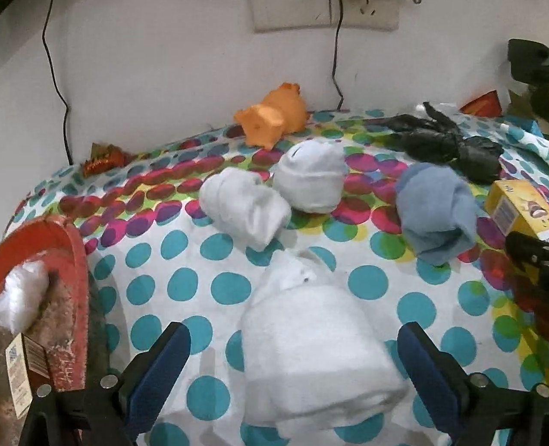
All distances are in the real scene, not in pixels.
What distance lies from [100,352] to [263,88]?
304 millimetres

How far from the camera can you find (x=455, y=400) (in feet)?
0.161

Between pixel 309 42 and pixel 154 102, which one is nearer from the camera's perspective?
pixel 309 42

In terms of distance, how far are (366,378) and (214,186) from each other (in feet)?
0.434

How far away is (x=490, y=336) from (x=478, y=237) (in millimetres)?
79

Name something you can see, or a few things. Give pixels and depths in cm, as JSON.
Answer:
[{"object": "rolled blue sock", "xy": [438, 212], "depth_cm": 12.9}, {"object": "orange rubber toy", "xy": [273, 114], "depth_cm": 23.4}, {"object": "red tray", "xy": [76, 251], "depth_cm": 14.4}, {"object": "folded white sock", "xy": [313, 346], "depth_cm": 8.1}]

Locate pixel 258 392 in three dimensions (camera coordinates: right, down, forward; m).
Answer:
(-0.007, 0.060, 0.081)

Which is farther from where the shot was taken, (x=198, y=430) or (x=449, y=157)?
(x=449, y=157)

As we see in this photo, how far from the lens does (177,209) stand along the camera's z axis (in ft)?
0.700

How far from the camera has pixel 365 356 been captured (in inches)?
3.01

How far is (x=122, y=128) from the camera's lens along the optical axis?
11.58 inches

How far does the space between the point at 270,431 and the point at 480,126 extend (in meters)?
0.429

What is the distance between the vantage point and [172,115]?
297 mm

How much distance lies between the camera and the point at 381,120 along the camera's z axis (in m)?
0.288

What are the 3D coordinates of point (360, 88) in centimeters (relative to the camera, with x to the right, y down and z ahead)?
(10.5, -17.5, 29.6)

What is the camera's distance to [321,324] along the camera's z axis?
0.280ft

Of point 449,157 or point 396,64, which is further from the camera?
point 396,64

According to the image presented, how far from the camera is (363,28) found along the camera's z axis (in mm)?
237
